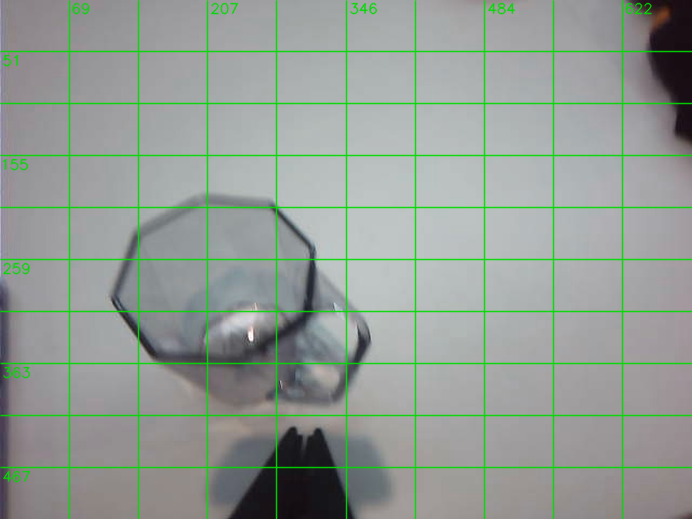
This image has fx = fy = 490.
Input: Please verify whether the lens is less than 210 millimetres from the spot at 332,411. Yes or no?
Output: no
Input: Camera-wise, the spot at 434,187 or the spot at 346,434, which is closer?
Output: the spot at 346,434
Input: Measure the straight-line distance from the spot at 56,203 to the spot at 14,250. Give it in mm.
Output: ~40 millimetres
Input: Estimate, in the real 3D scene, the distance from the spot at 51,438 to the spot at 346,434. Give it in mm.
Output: ~156 millimetres
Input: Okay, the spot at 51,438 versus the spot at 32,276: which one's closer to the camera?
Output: the spot at 51,438
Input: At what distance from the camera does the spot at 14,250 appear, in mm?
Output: ~311 millimetres
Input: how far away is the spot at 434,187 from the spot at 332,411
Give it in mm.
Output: ~175 millimetres
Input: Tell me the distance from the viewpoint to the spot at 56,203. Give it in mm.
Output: ~330 millimetres
